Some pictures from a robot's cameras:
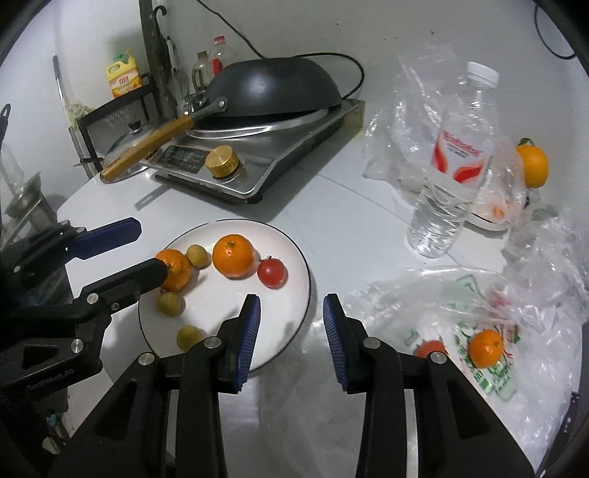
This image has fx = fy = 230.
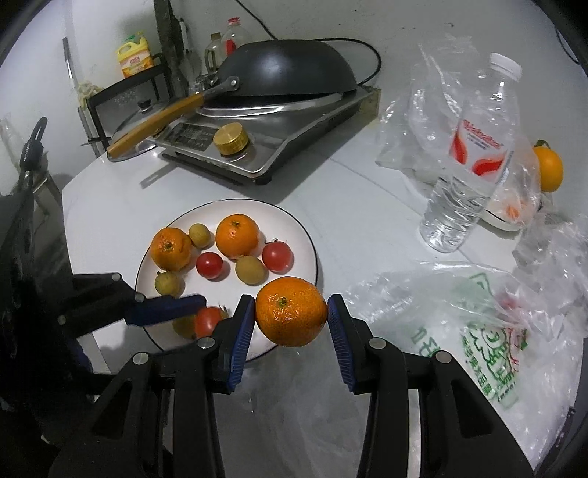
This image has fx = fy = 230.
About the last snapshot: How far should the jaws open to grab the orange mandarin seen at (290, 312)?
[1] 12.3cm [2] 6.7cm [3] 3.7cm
[3]
